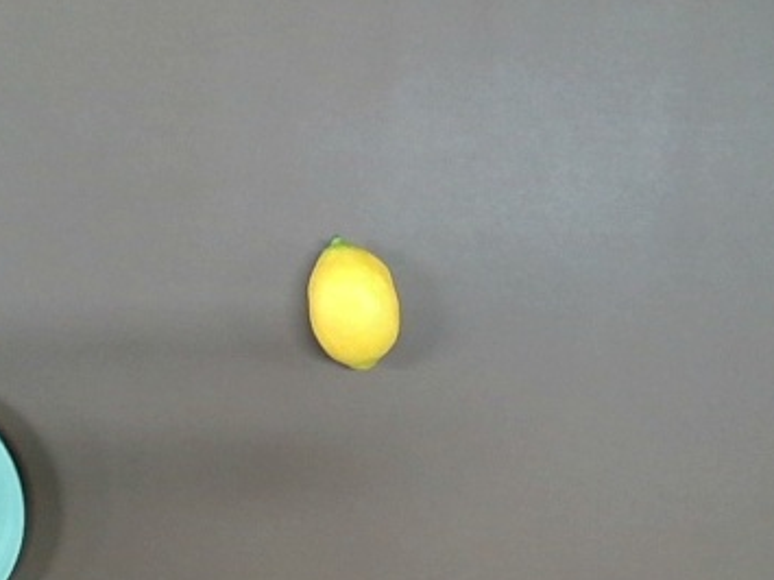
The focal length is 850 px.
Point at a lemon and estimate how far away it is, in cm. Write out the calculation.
Position in the image: (356, 310)
Edge pixels: (329, 354), (377, 259)
Apparent size = √((377 − 329)² + (354 − 259)²) = 106 px
Physical size ≈ 7.2 cm
Distance = focal length × physical size ÷ apparent size = 850 × 7.2 ÷ 106 = 57.7 cm
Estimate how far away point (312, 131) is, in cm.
59.5
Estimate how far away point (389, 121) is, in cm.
59.2
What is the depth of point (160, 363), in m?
0.617
